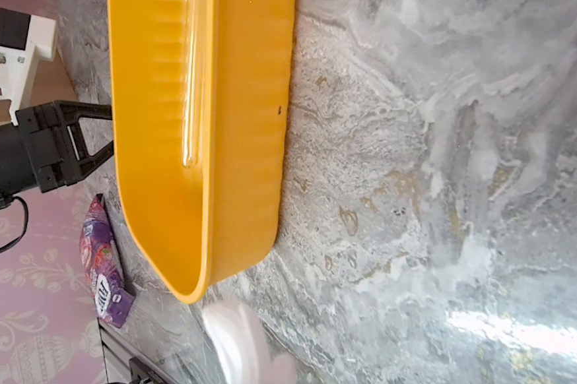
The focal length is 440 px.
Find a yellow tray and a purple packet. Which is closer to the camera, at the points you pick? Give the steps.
Yellow tray: pixel (220, 189), depth ~ 24.9 cm
Purple packet: pixel (101, 263), depth ~ 64.1 cm
Depths: 24.9 < 64.1
Answer: yellow tray
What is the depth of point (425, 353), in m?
0.218
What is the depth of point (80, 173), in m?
0.385
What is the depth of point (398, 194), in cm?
21.9
